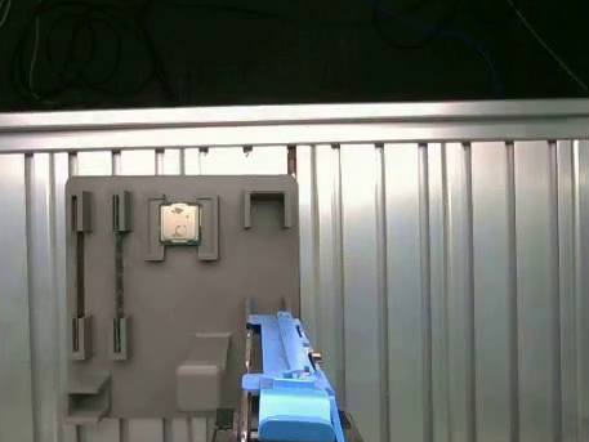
Find the distance between the spot at <36, 211> and the camera.
(A) 71.0 inches
(B) 17.6 inches
(C) 35.3 inches
=> (B)
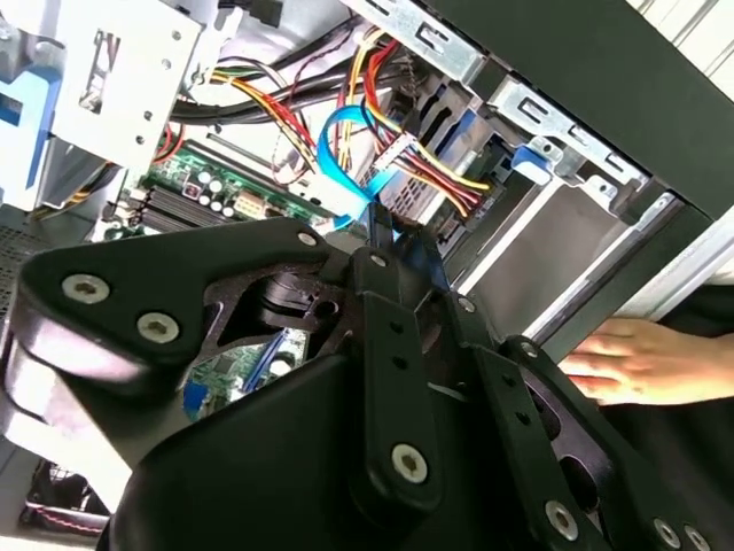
Find the distance between the spot at <463, 77> and the camera.
(A) 6.2 inches
(B) 9.1 inches
=> (A)
